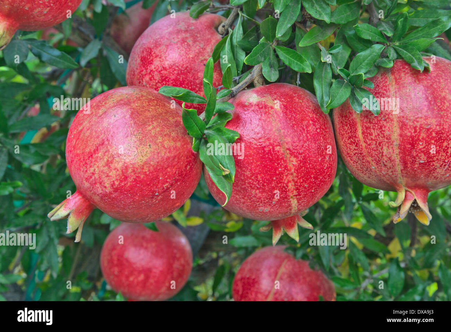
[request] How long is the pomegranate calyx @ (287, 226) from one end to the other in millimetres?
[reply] 36
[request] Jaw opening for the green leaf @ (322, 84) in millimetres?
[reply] 12
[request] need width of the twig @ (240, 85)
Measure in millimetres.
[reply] 5
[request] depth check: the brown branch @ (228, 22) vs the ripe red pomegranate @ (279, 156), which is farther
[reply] brown branch
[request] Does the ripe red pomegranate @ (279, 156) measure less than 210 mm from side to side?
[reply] Yep.
